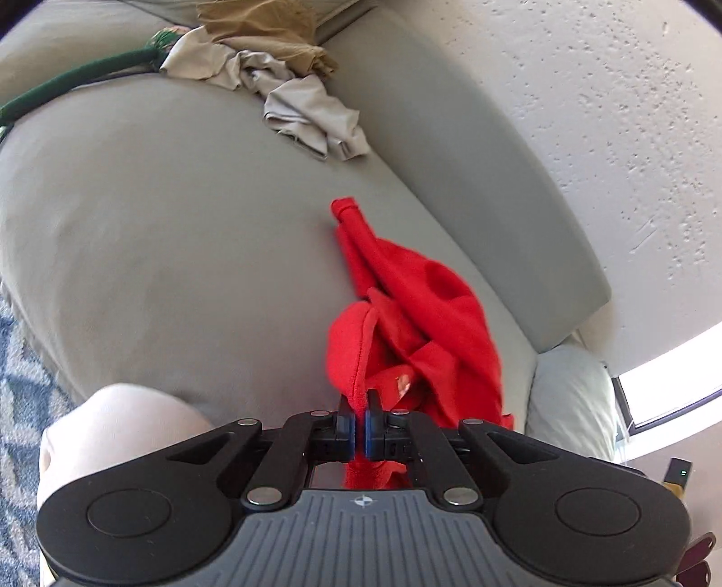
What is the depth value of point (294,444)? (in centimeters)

8.3 cm

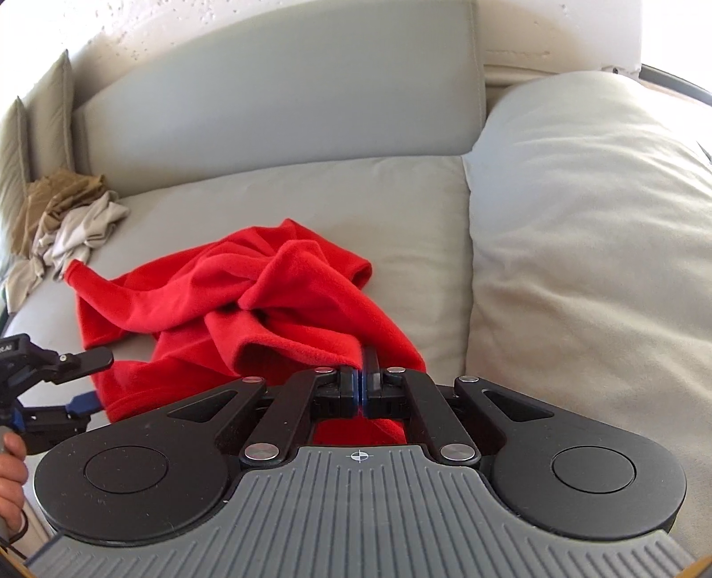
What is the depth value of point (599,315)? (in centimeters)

17.7 cm

